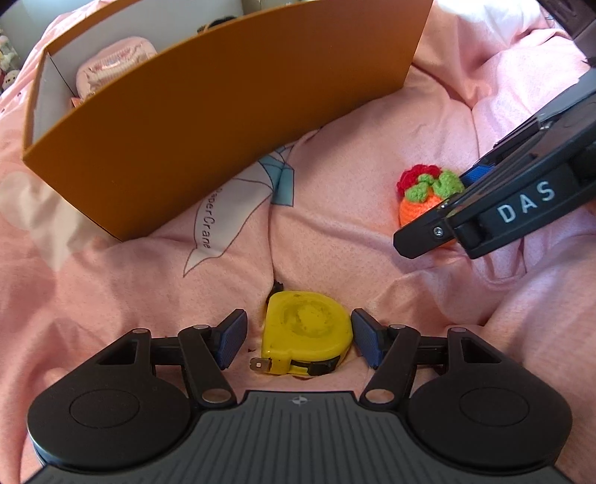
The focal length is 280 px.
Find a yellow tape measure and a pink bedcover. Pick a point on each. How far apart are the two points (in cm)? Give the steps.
Yellow tape measure: at (307, 333), depth ≈ 14.1 cm
Pink bedcover: at (111, 282), depth ≈ 13.4 cm
Difference in the image plane ≈ 11.5 cm
Depth difference = 14.1 − 13.4 = 0.7 cm
Total distance = √(difference in the image plane² + depth difference²) = √(11.5² + 0.7²) = 11.5 cm
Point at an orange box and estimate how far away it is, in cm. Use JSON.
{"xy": [231, 123], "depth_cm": 14.9}
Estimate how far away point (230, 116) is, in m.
0.144
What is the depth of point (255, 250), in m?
0.176
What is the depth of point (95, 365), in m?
0.059
